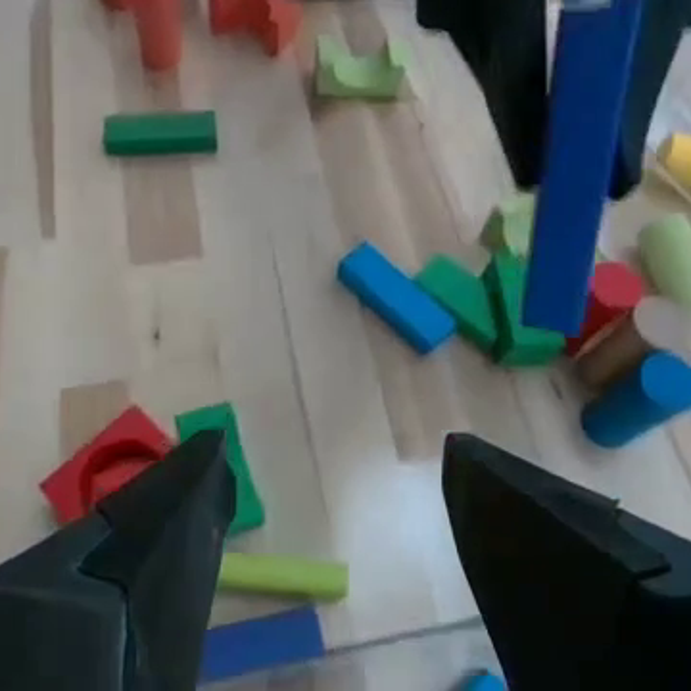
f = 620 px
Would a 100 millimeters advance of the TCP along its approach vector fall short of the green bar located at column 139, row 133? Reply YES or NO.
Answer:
YES
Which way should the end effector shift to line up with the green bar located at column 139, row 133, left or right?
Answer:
Left
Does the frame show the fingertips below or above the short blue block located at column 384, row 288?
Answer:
Below
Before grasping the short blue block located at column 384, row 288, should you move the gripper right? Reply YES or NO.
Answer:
YES
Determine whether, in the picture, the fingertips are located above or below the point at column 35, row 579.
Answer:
Above
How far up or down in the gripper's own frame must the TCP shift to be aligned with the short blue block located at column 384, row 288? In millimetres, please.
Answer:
Down 39 millimeters
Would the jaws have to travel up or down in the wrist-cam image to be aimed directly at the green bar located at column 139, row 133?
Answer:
Up
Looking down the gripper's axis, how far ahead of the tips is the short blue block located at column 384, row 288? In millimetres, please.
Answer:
257 millimeters
